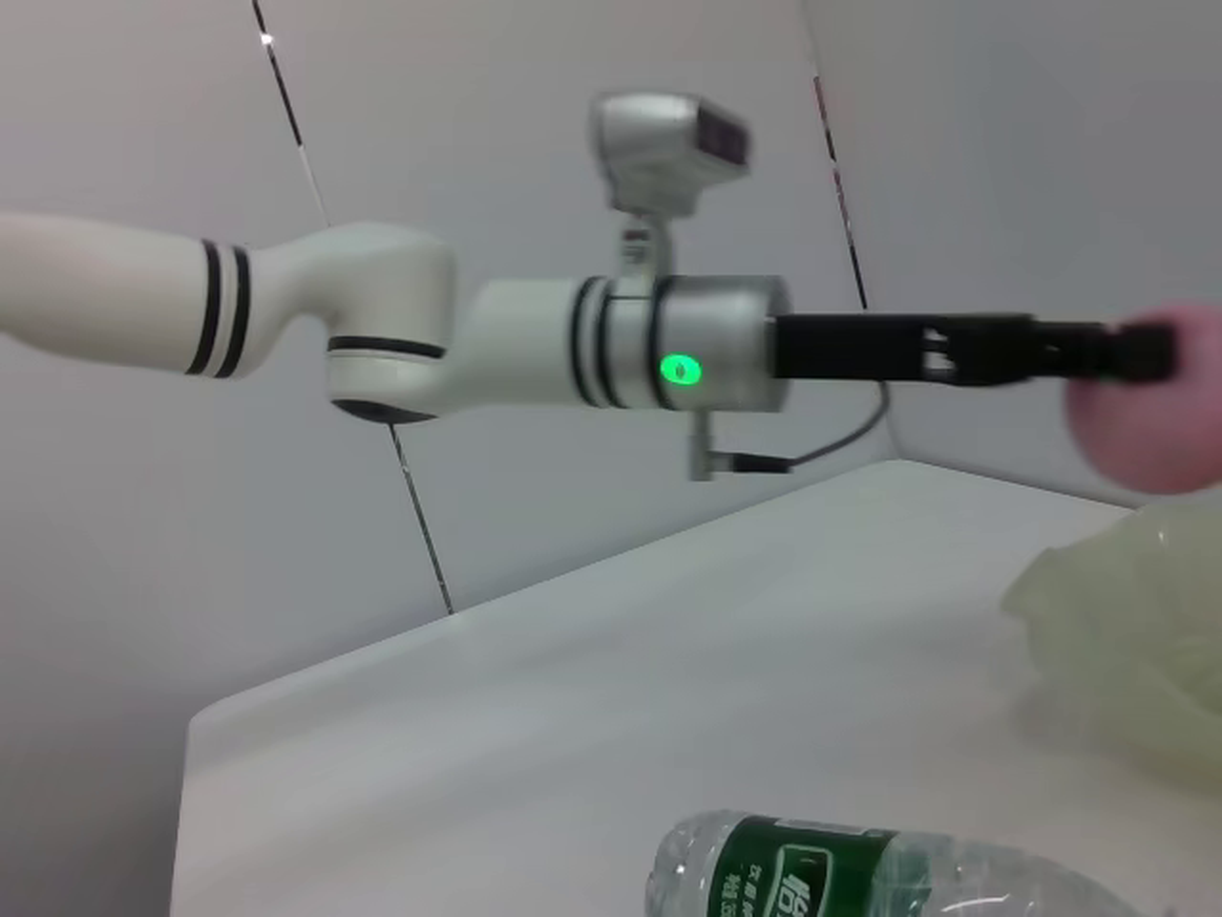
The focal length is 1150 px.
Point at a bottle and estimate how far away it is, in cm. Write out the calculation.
Location: (858, 877)
Edge pixels: (653, 863), (1060, 863)
Apparent span = 1060 − 653 = 407 px
Actual span ≈ 12.8 cm
Depth = focal length × actual span ÷ apparent span = 1150 × 12.8 ÷ 407 = 36.2 cm
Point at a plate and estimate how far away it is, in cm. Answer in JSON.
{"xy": [1127, 623], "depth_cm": 52.6}
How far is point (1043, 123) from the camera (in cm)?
70.5
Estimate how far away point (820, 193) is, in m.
0.94
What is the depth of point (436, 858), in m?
0.54
